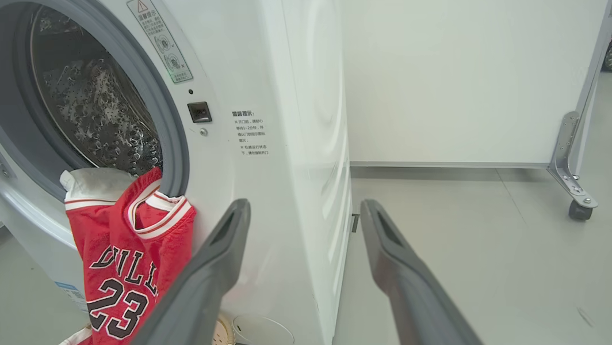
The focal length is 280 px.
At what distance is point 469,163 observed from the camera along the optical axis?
815 millimetres

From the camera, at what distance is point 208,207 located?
31.7 cm

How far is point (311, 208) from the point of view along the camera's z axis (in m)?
0.32

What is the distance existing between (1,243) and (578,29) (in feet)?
5.77

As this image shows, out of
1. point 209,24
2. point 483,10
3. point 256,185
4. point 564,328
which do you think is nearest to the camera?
point 209,24

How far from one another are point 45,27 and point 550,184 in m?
1.13

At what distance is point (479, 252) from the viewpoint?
615 millimetres

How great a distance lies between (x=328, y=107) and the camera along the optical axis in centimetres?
44.1

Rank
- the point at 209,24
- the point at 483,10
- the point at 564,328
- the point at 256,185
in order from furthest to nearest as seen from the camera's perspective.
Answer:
the point at 483,10, the point at 564,328, the point at 256,185, the point at 209,24

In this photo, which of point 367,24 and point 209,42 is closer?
point 209,42

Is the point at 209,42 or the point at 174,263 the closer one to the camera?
the point at 209,42

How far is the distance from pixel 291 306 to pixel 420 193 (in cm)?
59.5

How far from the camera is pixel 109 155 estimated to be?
1.522 feet

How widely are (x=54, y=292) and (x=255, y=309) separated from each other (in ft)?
2.04

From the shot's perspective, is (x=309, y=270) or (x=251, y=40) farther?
(x=309, y=270)

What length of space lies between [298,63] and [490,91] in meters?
0.64

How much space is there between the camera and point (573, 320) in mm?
456

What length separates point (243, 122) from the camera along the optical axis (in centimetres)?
24.4

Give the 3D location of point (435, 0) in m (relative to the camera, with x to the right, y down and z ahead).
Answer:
(0.283, -0.377, 0.672)

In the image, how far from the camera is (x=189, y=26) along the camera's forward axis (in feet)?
0.72

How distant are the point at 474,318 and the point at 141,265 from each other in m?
0.56

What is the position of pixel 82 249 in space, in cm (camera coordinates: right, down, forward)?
(-31.0, 10.4, 35.8)

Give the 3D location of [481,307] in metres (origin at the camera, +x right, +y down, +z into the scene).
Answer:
(0.317, 0.244, 0.499)
